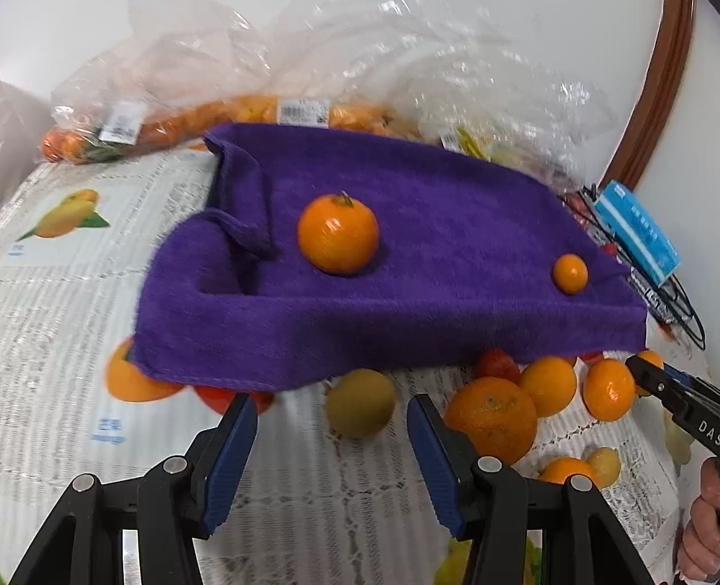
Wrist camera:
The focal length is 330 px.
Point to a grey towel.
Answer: not in frame
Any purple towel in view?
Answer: yes
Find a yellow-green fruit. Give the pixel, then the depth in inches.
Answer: (361,402), 5in
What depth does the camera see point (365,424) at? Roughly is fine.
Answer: 5in
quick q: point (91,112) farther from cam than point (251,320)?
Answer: yes
